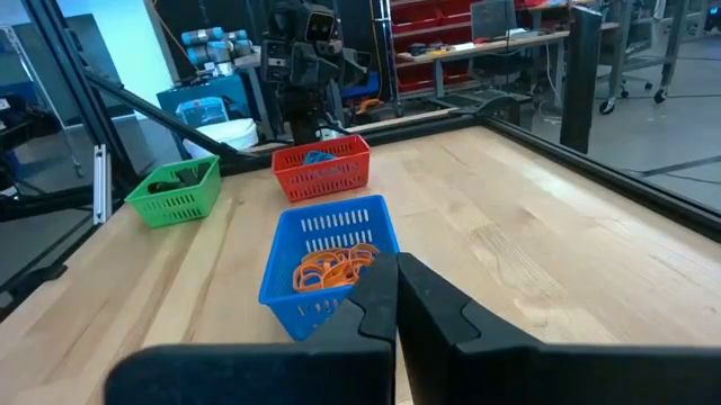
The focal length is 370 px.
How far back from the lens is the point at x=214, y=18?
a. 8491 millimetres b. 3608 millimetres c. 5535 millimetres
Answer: b. 3608 millimetres
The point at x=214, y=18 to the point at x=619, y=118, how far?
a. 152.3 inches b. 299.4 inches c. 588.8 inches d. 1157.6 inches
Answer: a. 152.3 inches
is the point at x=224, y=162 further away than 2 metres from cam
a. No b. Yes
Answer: a. No
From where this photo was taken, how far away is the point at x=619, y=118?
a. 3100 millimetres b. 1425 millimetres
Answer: a. 3100 millimetres
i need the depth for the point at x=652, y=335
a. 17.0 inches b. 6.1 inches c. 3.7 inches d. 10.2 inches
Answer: d. 10.2 inches
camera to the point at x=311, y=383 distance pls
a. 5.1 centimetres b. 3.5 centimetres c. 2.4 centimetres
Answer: b. 3.5 centimetres
